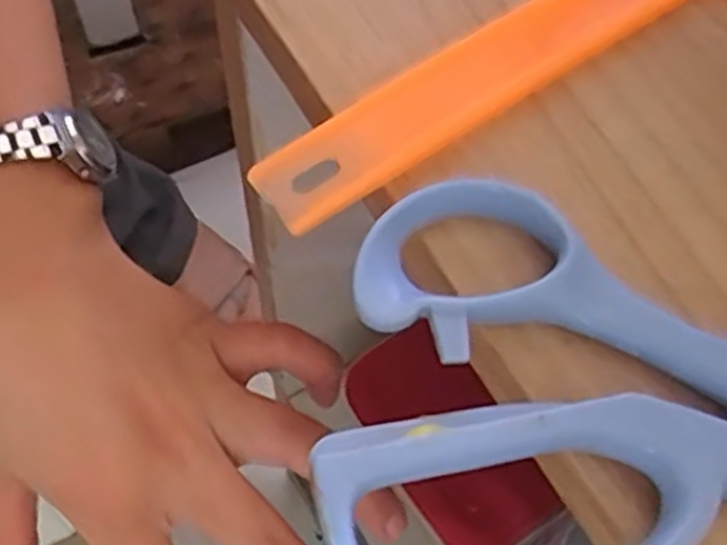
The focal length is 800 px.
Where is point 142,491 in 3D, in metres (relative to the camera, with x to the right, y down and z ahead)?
(-0.060, 0.059, 0.214)

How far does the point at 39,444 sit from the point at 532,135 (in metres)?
0.15

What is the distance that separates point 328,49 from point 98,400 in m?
0.11

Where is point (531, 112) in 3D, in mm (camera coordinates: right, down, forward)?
(39, -37, 188)

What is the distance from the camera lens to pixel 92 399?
21.3 cm

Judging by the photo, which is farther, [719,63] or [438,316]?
[719,63]

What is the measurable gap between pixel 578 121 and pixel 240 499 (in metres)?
0.13

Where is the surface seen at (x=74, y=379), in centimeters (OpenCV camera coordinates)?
(-7.8, 2.9, 21.3)

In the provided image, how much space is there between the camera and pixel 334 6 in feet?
0.65

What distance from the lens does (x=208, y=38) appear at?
97.4cm

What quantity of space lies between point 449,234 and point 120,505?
0.381 ft

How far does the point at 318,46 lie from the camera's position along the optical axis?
0.631 feet

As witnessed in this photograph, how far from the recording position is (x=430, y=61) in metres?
0.19

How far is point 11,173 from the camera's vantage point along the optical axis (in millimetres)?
221

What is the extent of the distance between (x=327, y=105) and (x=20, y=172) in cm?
9.7

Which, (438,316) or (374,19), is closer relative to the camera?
(438,316)

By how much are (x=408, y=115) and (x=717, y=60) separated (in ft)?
0.25

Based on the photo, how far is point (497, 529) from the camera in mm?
424

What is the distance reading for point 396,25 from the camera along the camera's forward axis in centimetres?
19.7

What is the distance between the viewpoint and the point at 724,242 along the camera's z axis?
0.579 feet
